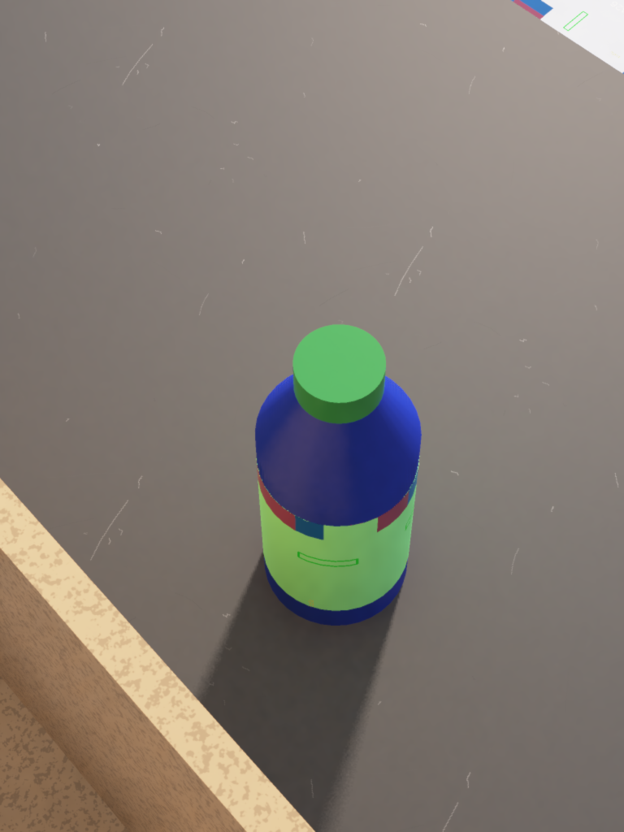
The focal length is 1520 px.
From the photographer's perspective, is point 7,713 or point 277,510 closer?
point 277,510

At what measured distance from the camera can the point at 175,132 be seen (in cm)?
73.2

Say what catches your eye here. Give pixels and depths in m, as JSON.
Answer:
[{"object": "bottle", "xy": [337, 479], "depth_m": 0.508}]

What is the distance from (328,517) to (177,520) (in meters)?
0.121

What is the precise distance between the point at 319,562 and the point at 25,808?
5.59 inches

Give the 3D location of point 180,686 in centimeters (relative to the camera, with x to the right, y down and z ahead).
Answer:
(-3.1, 6.3, 35.7)

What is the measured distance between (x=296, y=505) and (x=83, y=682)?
0.135 metres

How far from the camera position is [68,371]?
0.663 m

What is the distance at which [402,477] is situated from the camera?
1.701 ft

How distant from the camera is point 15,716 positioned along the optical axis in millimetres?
580

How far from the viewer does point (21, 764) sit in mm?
570

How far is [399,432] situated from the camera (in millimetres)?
514

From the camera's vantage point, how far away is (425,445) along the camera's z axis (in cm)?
64.3

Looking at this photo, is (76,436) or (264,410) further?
(76,436)

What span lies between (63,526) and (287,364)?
0.120 meters

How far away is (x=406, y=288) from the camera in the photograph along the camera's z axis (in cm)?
68.5

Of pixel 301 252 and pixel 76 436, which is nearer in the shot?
pixel 76 436

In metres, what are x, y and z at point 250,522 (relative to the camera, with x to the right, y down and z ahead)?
(-0.025, 0.044, 0.625)
